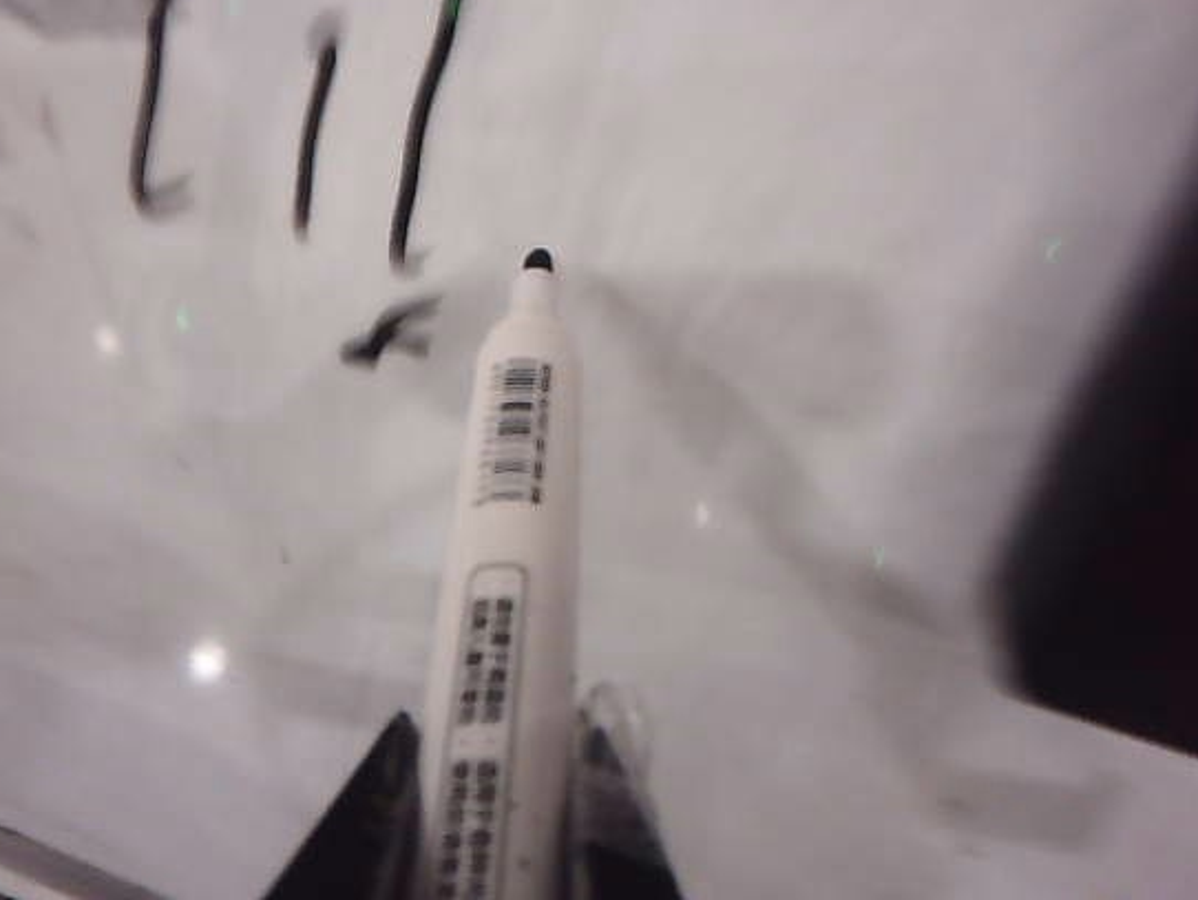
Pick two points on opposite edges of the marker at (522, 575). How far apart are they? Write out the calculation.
True size ≈ 1.4 cm
Edge pixels: (445, 571), (575, 579)
Apparent size = √((575 − 445)² + (579 − 571)²) = 130 px
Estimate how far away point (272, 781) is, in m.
0.265
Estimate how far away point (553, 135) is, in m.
0.162
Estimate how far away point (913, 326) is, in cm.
16.1
